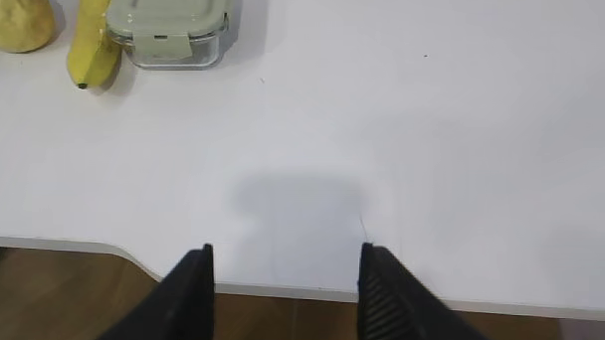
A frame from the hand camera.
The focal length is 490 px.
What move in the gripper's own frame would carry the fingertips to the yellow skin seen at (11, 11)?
From the current fingertip position, the yellow skin seen at (11, 11) is reached by moving 0.234 m to the left, 0.027 m up and 0.365 m forward.

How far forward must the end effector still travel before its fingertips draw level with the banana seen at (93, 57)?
The approach depth from the fingertips to the banana seen at (93, 57) is about 0.330 m.

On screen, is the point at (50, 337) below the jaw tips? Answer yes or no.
Yes.

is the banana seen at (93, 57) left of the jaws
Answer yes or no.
yes

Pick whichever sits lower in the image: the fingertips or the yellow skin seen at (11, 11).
The fingertips are lower in the image.

